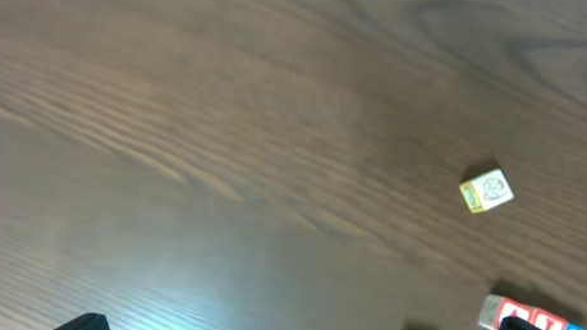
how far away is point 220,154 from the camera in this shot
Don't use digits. Forty-one centimetres.
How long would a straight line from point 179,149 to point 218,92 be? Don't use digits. Seven centimetres.
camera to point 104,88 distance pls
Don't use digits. Forty-two centimetres.
